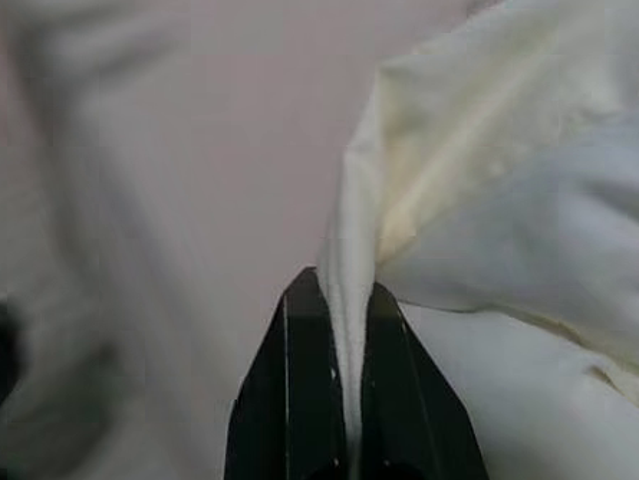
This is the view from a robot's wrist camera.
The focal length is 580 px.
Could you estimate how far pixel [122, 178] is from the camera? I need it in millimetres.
around 277 mm
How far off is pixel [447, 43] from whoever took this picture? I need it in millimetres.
around 108 mm
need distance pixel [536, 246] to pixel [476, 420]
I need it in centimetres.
around 2.9 cm
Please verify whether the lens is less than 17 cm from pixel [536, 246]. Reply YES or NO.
YES
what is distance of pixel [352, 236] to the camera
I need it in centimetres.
around 9.0 cm
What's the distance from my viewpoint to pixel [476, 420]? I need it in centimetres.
around 8.6 cm
